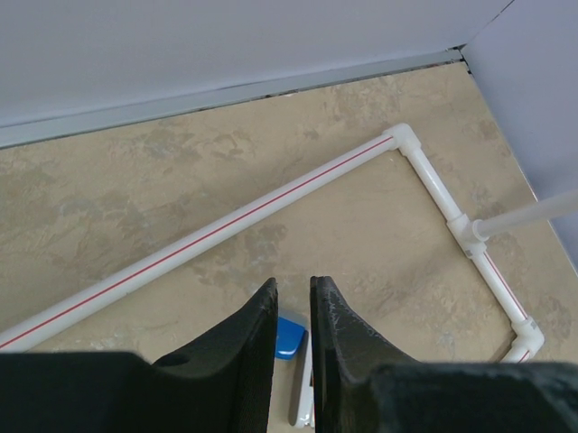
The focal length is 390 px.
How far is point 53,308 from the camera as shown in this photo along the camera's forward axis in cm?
38.5

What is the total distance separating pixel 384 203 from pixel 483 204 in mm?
207

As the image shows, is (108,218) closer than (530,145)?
Yes

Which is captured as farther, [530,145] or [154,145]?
[530,145]

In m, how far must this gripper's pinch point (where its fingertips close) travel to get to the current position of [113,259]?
0.335

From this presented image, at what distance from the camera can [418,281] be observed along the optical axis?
1.798 feet

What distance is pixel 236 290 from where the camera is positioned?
45.6cm

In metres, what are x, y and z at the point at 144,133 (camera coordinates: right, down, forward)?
(-0.171, -0.099, 0.478)

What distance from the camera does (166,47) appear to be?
429 mm

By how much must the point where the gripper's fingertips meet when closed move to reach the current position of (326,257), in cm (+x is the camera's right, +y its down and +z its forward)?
(4.5, 2.8, 36.1)

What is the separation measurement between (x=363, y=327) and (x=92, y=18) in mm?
382

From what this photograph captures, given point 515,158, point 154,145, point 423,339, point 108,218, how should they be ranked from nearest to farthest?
point 108,218 < point 154,145 < point 423,339 < point 515,158

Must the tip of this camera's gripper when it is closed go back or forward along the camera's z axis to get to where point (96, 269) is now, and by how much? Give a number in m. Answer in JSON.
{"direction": "forward", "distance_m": 0.267}

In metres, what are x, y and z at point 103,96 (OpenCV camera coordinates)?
(-0.211, -0.138, 0.463)

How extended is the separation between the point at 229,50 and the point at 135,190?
0.660 ft

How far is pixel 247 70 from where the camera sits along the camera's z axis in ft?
1.753

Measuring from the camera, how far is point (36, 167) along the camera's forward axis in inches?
16.83

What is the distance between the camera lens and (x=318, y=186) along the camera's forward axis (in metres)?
0.531

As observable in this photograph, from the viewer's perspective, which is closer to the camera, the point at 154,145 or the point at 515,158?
the point at 154,145

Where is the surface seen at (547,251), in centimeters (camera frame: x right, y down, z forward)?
(47.5, 6.4, 66.9)

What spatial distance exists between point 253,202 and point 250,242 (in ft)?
0.165

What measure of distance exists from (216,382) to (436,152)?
2.152 ft

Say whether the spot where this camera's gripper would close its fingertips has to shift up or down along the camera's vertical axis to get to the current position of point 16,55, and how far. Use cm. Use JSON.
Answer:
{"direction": "up", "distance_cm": 16.8}

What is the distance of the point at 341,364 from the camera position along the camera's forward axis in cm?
7.0

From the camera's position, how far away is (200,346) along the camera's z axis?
8.4cm

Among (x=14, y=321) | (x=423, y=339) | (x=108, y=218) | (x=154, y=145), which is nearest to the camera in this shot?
(x=14, y=321)

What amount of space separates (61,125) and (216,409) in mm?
484
